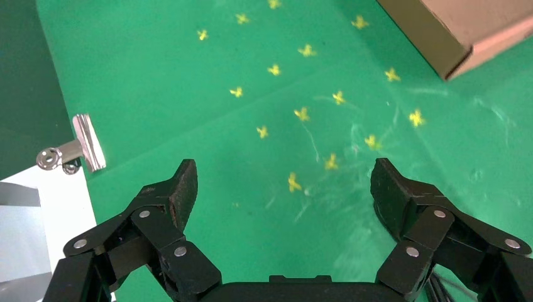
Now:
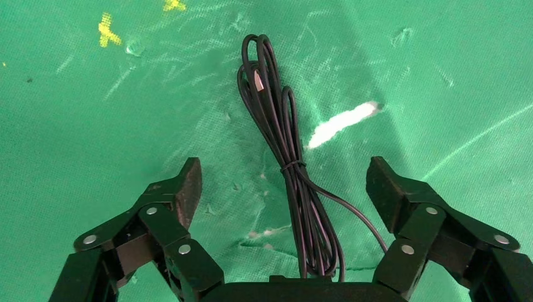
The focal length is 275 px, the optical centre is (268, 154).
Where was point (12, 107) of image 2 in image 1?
[241, 230]
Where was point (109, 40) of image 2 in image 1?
[295, 188]
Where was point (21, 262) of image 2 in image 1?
out of view
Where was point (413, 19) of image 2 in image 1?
[480, 163]
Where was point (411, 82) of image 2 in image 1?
[488, 203]
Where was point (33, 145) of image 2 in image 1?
[253, 253]
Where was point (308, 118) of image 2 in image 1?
hidden
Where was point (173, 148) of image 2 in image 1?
[338, 252]
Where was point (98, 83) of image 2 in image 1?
[290, 213]
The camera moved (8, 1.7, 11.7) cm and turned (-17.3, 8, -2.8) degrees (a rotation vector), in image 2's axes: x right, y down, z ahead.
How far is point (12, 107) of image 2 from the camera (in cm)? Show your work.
Same point in image 1: (241, 230)
Lens distortion: small
With the camera's turn undone = (241, 230) rotated by (17.3, -8, 2.8) degrees = (201, 143)
Disparity in x = 201 − 12 = 189 px
Pixels from centre = 201 − 268 = -67 px
Depth = (focal length × move right − pixels from centre × move ahead) ÷ disparity = (275 × 8 − (-67) × 11.7) ÷ 189 = (2200 − (-783.9)) ÷ 189 = 2983.9 ÷ 189 = 15.8 cm
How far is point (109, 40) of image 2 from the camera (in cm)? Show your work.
Same point in image 1: (295, 188)
Lens distortion: small
With the camera's turn undone = (295, 188) rotated by (17.3, -8, 2.8) degrees = (257, 105)
Disparity in x = 257 − 109 = 148 px
Pixels from centre = 257 − 268 = -11 px
Depth = (focal length × move right − pixels from centre × move ahead) ÷ disparity = (275 × 8 − (-11) × 11.7) ÷ 148 = (2200 − (-128.7)) ÷ 148 = 2328.7 ÷ 148 = 15.7 cm
